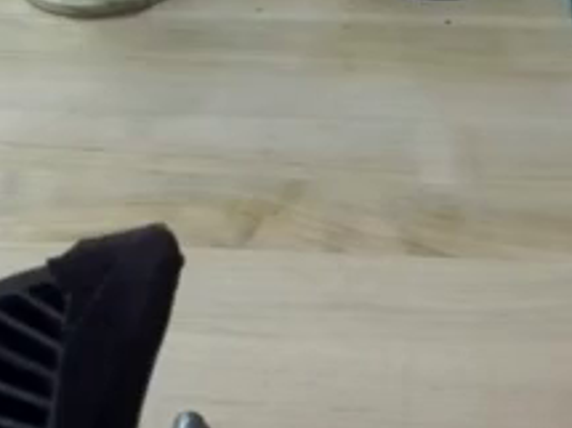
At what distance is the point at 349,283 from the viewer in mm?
390

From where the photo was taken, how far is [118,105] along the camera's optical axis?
1.622 feet

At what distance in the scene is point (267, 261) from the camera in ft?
1.32

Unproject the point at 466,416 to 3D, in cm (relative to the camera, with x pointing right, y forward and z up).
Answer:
(6.4, 33.9, -7.1)

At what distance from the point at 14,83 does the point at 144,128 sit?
0.278 ft

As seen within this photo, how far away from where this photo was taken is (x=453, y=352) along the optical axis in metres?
0.36

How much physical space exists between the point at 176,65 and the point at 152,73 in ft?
0.04

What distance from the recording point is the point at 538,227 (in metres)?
0.40

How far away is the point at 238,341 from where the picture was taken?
373 millimetres

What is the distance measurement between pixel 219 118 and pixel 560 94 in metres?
0.17

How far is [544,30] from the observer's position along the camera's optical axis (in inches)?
20.35

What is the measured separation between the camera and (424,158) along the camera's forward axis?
1.460 ft

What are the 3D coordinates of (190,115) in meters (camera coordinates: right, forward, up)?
(-0.046, 0.484, 0.049)

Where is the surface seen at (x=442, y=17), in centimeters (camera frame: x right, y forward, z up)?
(8.8, 53.6, 11.1)

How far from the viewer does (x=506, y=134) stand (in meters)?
0.45

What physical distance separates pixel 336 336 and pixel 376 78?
0.566ft

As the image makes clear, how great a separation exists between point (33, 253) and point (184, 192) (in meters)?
0.07
